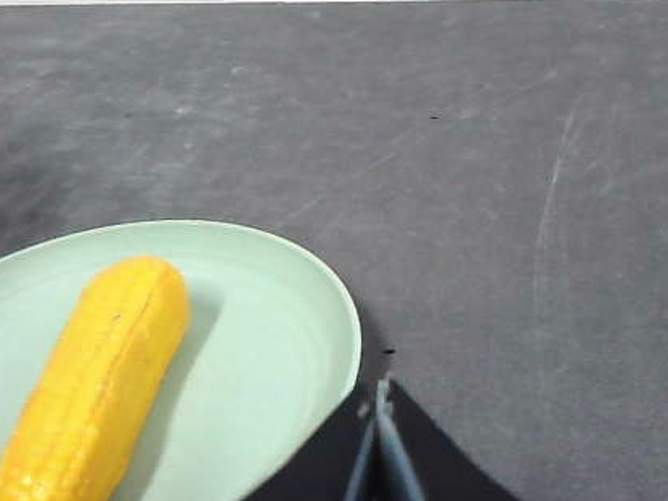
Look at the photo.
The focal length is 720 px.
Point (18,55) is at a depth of 26.6in.
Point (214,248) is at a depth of 14.1in.
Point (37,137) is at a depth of 20.7in.
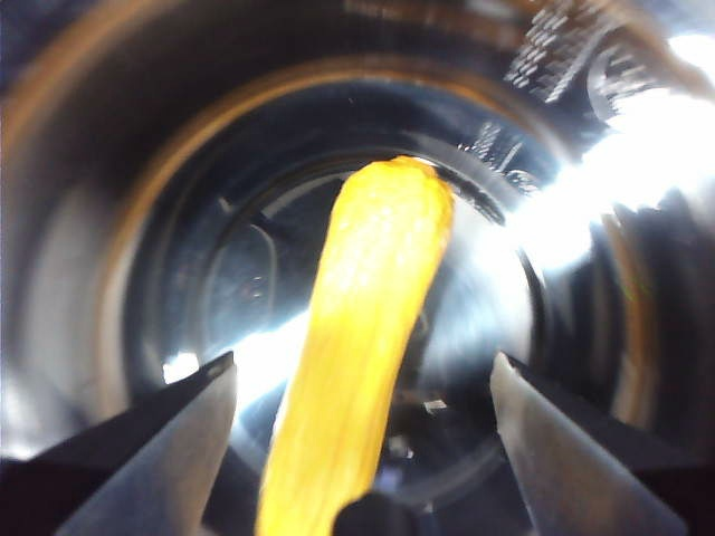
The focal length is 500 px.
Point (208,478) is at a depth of 4.4in.
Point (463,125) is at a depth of 6.5in.
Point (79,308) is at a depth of 6.2in.
